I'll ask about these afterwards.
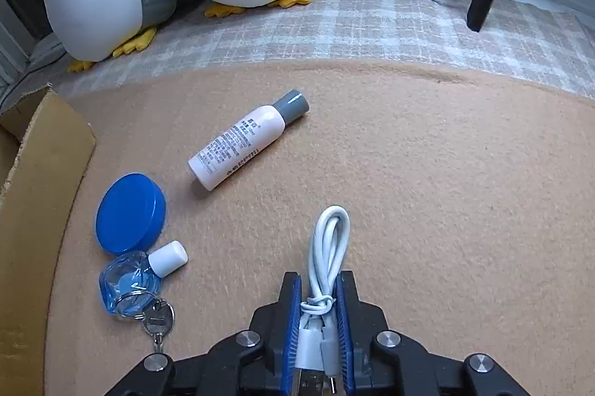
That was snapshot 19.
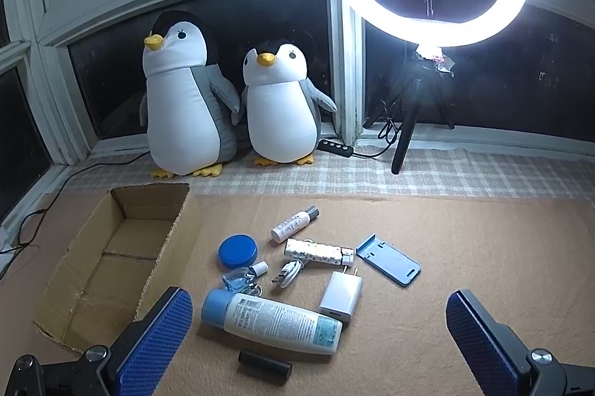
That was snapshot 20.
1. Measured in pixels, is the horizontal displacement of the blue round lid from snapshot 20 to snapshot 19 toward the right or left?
Left
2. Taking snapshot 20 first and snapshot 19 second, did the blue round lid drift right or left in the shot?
Left
